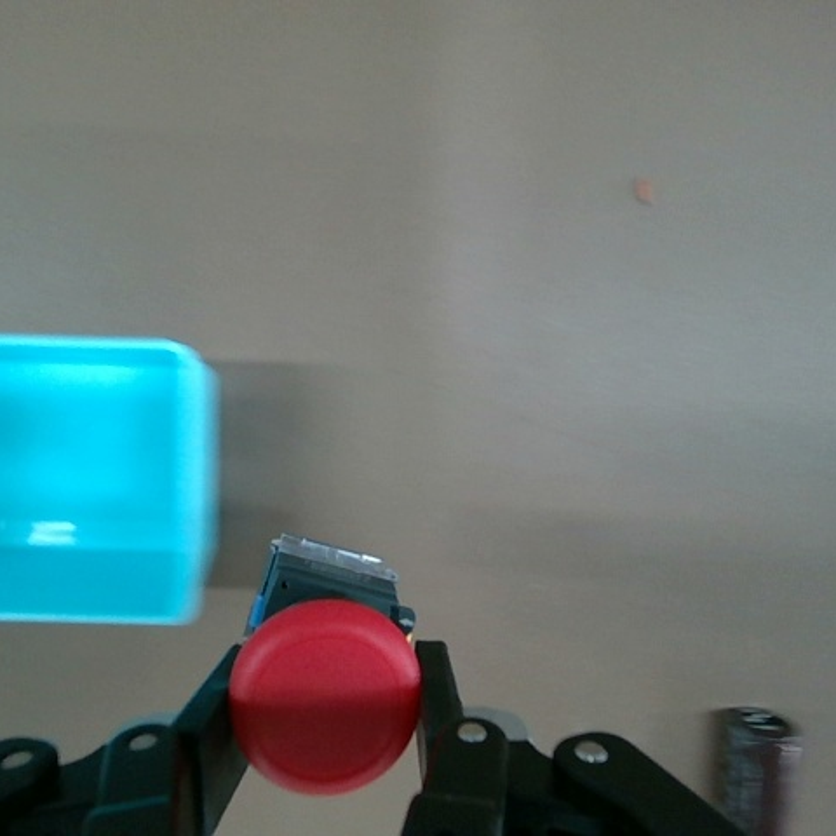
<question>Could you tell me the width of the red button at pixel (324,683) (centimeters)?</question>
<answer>Approx. 3.7cm.</answer>
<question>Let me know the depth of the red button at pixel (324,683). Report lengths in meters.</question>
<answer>Approx. 0.133m.</answer>
